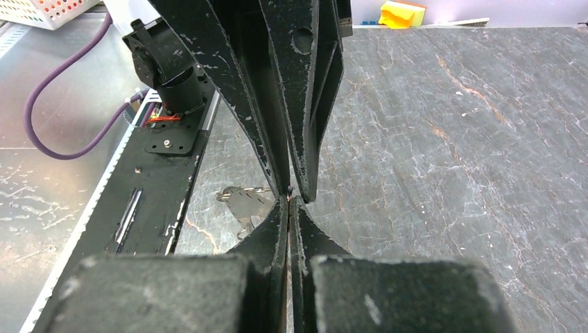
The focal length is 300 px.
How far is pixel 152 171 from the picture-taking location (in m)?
0.409

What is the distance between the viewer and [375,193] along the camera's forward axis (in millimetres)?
376

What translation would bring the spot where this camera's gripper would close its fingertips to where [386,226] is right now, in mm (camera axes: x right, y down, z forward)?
(112, 52, 201)

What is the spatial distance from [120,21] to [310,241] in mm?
372

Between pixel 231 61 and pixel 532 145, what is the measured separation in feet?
1.499

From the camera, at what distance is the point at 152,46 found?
34.6cm

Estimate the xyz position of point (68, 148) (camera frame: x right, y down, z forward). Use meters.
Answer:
(-0.338, -0.029, 0.447)

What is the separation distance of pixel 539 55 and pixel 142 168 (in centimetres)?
67.0

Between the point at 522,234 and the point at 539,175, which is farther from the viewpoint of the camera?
the point at 539,175

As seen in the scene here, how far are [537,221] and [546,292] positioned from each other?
3.19 inches

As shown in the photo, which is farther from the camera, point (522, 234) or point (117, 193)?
point (117, 193)

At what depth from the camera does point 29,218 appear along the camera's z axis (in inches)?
14.87

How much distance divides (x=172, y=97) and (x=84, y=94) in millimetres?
213

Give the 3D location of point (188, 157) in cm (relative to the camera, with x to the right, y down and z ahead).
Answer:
(-14.7, -1.4, 42.2)

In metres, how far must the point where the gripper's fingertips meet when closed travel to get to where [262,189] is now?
0.241

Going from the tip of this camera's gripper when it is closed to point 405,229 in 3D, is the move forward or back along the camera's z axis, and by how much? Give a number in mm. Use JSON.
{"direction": "forward", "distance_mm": 198}

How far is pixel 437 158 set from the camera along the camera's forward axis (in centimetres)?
40.1

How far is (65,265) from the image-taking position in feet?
1.115

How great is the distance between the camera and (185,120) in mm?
450

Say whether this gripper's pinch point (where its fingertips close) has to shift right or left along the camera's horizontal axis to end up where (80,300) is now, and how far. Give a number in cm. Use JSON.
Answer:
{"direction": "left", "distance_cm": 2.0}

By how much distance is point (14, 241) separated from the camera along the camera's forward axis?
0.360 metres

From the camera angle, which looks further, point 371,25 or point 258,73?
point 371,25

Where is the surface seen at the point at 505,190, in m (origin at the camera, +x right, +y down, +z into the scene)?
(0.264, 0.028, 0.369)

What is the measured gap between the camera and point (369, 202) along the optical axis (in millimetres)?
370

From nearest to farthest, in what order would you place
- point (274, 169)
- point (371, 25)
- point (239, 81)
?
point (239, 81) → point (274, 169) → point (371, 25)

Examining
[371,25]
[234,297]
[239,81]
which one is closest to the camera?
[234,297]

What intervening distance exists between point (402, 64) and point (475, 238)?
0.317m
